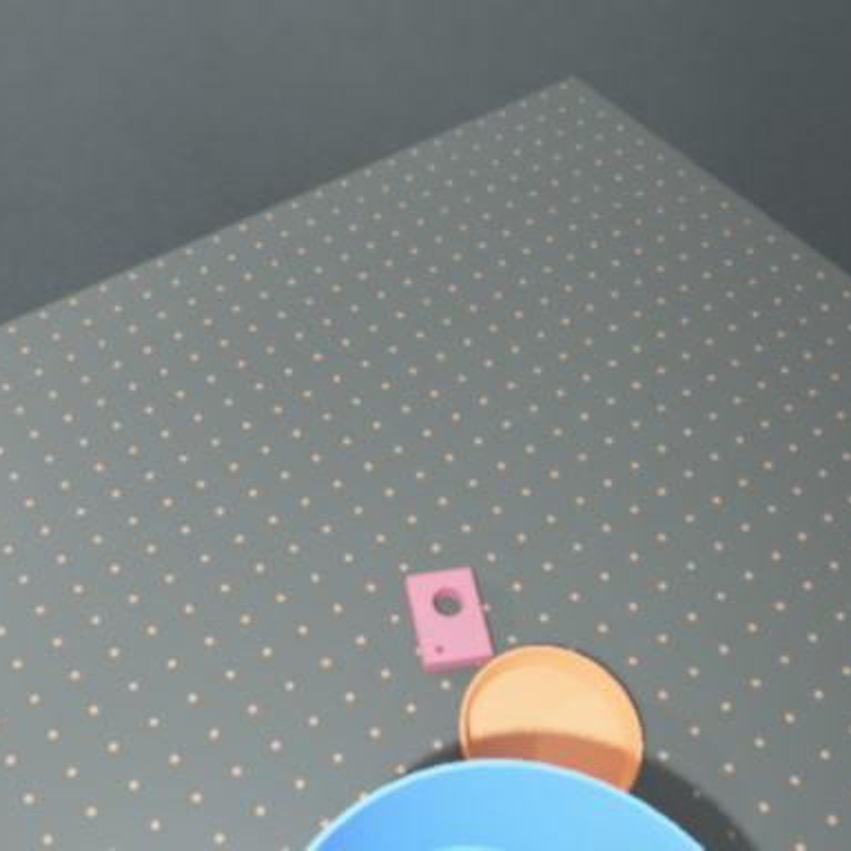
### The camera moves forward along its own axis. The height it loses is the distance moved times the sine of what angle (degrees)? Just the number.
53

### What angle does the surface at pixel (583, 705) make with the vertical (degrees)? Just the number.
90

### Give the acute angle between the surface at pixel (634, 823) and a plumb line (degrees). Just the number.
1

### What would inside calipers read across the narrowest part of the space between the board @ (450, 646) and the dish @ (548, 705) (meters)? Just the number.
0.010

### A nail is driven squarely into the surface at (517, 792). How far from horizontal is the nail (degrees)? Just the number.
2

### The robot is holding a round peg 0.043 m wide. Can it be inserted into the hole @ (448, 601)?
Nope

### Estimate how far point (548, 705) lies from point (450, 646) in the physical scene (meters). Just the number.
0.072

